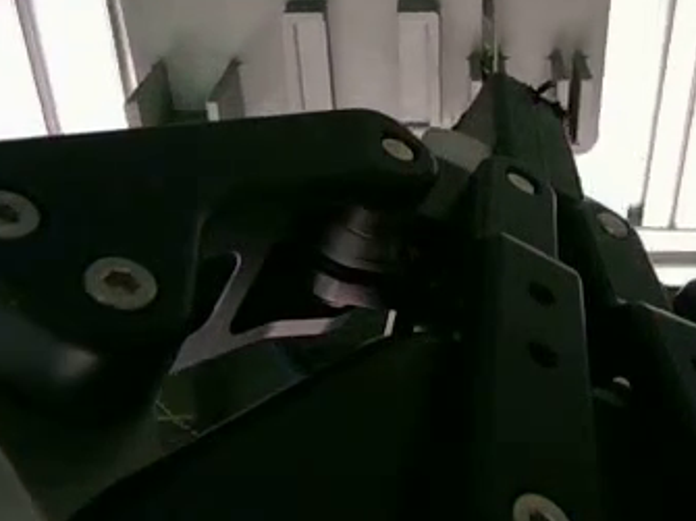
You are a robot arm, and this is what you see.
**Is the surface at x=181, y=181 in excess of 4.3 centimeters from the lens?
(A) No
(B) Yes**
B

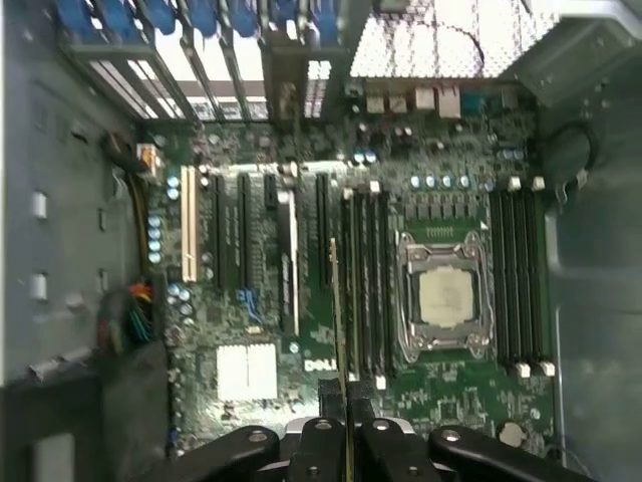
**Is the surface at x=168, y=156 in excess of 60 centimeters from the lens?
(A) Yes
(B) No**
B

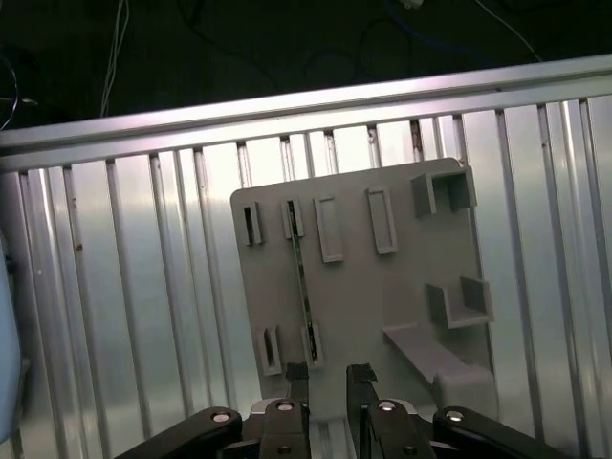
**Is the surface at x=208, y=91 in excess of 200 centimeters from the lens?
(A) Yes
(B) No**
B

